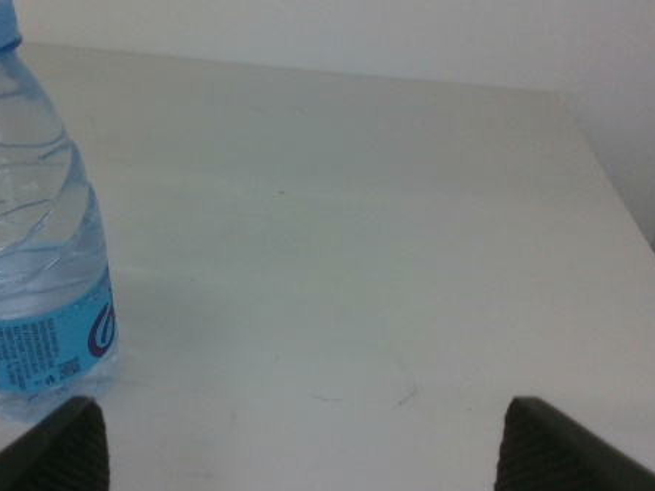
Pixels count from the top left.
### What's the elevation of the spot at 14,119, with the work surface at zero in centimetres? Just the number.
13.4

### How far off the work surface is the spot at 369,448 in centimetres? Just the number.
0.0

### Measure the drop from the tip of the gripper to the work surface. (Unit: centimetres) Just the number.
13.4

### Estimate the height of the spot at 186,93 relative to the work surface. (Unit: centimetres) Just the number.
0.0

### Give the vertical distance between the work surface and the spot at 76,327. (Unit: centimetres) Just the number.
5.0

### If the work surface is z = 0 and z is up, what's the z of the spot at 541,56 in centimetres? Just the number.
3.0

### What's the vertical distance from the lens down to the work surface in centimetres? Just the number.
23.1

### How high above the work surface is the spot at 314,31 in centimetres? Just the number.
3.4

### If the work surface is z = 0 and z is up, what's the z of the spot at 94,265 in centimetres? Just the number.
7.0

